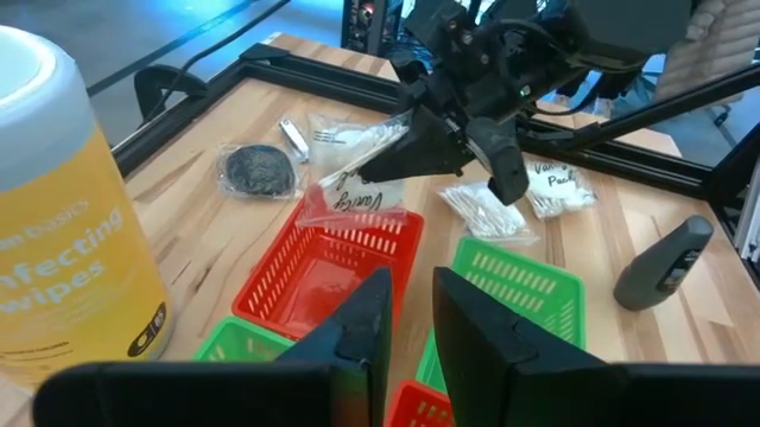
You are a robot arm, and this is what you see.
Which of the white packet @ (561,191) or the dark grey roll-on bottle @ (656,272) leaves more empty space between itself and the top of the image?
The dark grey roll-on bottle
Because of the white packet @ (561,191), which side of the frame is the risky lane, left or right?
Right
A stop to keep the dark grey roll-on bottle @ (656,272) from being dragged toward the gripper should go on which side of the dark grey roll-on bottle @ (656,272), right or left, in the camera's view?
Left
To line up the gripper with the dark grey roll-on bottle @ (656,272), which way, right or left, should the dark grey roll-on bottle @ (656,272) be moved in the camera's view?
Left
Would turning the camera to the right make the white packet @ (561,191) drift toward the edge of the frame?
No
